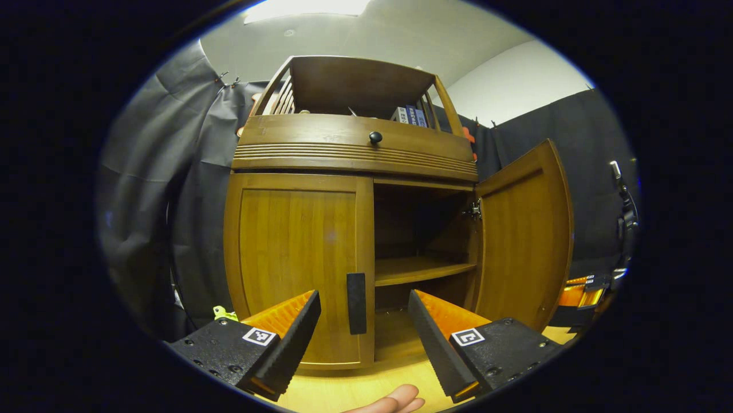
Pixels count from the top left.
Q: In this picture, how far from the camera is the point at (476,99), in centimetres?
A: 104.6 cm
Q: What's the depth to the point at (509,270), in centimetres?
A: 25.6 cm
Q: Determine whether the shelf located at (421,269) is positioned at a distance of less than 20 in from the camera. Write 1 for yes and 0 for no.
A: 1
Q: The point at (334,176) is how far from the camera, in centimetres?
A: 29.5 cm
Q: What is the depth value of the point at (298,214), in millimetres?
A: 272 mm
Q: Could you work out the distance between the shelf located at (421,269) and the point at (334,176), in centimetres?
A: 28.9 cm
